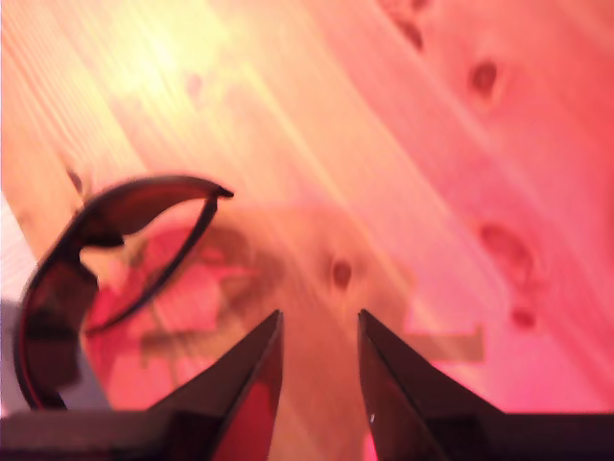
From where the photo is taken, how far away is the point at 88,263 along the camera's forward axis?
267mm

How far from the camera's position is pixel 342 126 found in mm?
274

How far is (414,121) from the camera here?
0.888 feet

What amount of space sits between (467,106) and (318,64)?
9.9 cm

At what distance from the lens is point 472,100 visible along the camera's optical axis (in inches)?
10.66

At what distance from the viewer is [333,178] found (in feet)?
0.876

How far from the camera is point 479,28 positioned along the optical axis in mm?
281

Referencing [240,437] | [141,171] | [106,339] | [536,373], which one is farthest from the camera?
[141,171]

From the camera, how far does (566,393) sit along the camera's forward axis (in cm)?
23.1

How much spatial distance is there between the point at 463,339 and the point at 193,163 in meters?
0.193

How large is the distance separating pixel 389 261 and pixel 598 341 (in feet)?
0.389

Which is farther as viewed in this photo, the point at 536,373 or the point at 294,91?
the point at 294,91

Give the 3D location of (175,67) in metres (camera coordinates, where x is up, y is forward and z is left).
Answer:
(0.111, 0.292, 0.093)

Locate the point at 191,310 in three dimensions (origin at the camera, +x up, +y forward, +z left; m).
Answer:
(-0.046, 0.256, 0.072)

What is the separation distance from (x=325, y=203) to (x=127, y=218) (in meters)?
0.112

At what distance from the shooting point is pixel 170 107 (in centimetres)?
28.6

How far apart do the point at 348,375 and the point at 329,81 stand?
0.596ft

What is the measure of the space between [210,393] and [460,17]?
287 millimetres

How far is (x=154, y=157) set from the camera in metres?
0.279

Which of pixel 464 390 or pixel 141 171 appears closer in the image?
pixel 464 390

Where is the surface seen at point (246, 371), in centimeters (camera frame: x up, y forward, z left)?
(-3.0, 9.3, 1.4)

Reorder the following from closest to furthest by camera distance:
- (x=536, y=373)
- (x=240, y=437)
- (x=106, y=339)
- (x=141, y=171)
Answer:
(x=240, y=437)
(x=536, y=373)
(x=106, y=339)
(x=141, y=171)

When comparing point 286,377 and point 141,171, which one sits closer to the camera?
point 286,377
